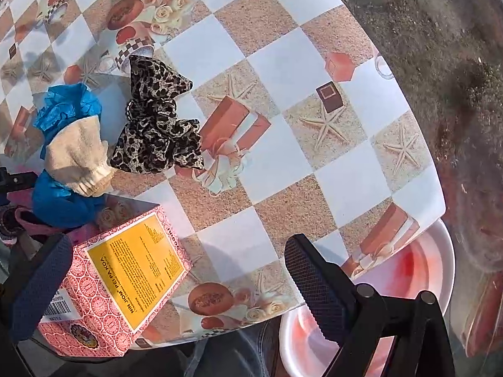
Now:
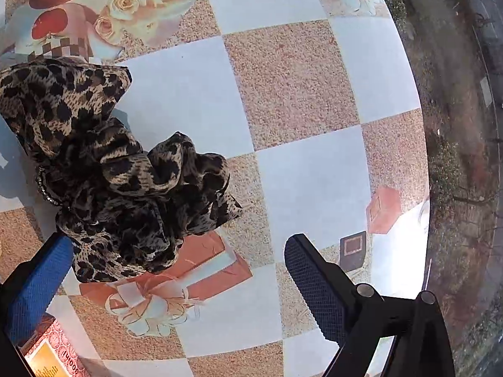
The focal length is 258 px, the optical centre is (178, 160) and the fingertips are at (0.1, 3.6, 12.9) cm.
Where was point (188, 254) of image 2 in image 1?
[230, 120]
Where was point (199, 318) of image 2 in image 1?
[251, 163]
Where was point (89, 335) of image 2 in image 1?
[184, 209]
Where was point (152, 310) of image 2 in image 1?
[221, 167]
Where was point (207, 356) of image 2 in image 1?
[266, 200]
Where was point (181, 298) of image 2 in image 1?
[235, 151]
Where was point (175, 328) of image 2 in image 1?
[238, 177]
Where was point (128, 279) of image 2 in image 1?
[202, 149]
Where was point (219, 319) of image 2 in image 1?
[264, 162]
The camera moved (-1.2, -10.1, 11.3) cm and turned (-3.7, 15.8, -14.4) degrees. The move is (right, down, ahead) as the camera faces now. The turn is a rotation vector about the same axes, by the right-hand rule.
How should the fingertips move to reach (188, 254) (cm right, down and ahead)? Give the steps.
In image 1: (230, 120)
Lens distortion: small
Without the rotation = (230, 120) rotated by (3.7, -15.8, 14.4) degrees = (169, 109)
Disparity in y = 109 − 254 = -145 px
Pixels from centre = 109 − 160 = -51 px
Depth = (focal length × move down − pixels from centre × move ahead) / disparity = (258 × (-10.1) − (-51) × 11.3) / (-145) = (-2605.8 − (-576.3)) / (-145) = -2029.5 / (-145) = 14.0 cm
Right of the camera ≈ 0.6 cm
Down from the camera ≈ 5.3 cm
Offset = (right, down, depth) − fingertips = (0.6, 5.3, 14.0) − (0.1, 3.6, 12.9) = (0.5, 1.7, 1.1) cm
Between the fingers? no
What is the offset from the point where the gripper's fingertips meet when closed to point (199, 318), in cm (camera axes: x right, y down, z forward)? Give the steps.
In image 1: (251, 163)
Lens distortion: too large to triangulate
Depth by eye ≈ 13.7 cm
Right of the camera ≈ 1.3 cm
Down from the camera ≈ 9.7 cm
Offset = (right, down, depth) − fingertips = (1.3, 9.7, 13.7) − (0.1, 3.6, 12.9) = (1.2, 6.1, 0.8) cm
Between the fingers? no
